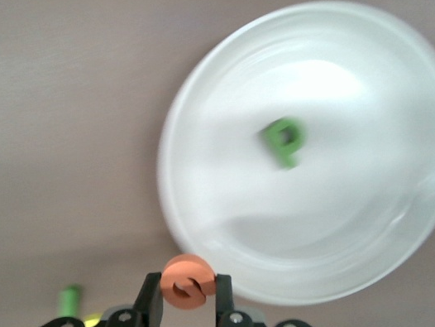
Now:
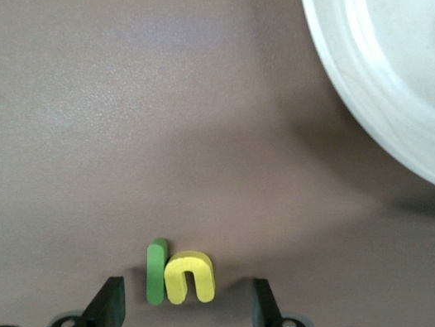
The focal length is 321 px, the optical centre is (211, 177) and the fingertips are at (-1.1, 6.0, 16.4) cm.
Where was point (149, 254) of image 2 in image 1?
[60, 298]
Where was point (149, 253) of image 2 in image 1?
[60, 298]
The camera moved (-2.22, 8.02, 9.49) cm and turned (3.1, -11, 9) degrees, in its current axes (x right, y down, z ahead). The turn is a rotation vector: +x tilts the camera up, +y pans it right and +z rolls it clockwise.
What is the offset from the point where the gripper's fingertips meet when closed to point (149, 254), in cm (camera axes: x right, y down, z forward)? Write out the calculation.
Match in image 1: (60, 298)
Lens distortion: small
Without the rotation = (60, 298) rotated by (-3.1, 11, -9) degrees = (148, 327)
Disparity in y = 327 - 254 = 73 px
Pixels from centre = 327 - 177 = 150 px
Depth = (focal length * move down - pixels from centre * move ahead) / disparity = (321 * 8.02 - 150 * 9.49) / 73 = (2574.42 - 1423.5) / 73 = 1150.92 / 73 = 15.8 cm
Right of the camera = (x - centre x) * depth / focal length = (149 - 211) * 15.8 / 321 = -3.1 cm
Down from the camera = (y - centre y) * depth / focal length = (254 - 177) * 15.8 / 321 = 3.8 cm
Offset = (right, down, depth) - fingertips = (-3.1, 3.8, 15.8) - (-1.1, 6.0, 16.4) = (-2.0, -2.2, -0.6) cm
Between the fingers? no
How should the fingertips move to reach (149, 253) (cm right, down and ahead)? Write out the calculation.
Match in image 1: (60, 298)
Lens distortion: small
Without the rotation = (60, 298) rotated by (-3.1, 11, -9) degrees = (148, 327)
Disparity in y = 327 - 253 = 74 px
Pixels from centre = 327 - 177 = 150 px
Depth = (focal length * move down - pixels from centre * move ahead) / disparity = (321 * 8.02 - 150 * 9.49) / 74 = (2574.42 - 1423.5) / 74 = 1150.92 / 74 = 15.6 cm
Right of the camera = (x - centre x) * depth / focal length = (149 - 211) * 15.6 / 321 = -3.0 cm
Down from the camera = (y - centre y) * depth / focal length = (253 - 177) * 15.6 / 321 = 3.7 cm
Offset = (right, down, depth) - fingertips = (-3.0, 3.7, 15.6) - (-1.1, 6.0, 16.4) = (-1.9, -2.3, -0.8) cm
Between the fingers? no
